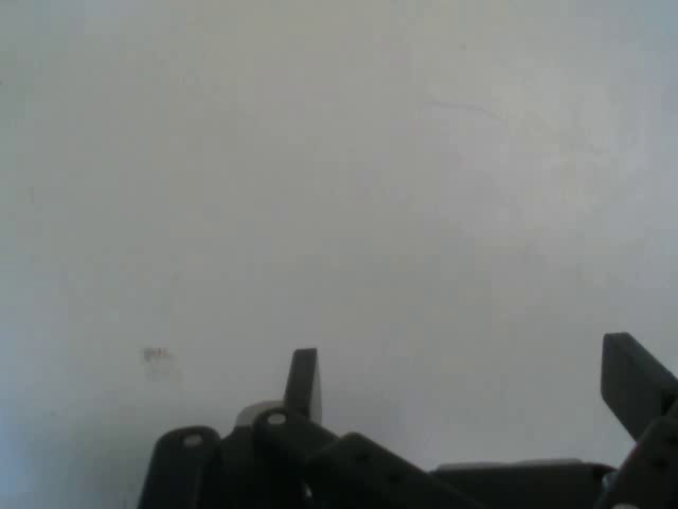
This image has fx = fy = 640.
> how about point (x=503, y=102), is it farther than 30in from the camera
No
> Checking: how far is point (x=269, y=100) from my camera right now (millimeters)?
363mm
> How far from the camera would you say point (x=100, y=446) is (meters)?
0.357m
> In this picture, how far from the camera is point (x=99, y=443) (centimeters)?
35.7cm
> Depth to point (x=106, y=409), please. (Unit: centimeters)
35.7cm
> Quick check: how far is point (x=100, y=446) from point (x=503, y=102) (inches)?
11.7in
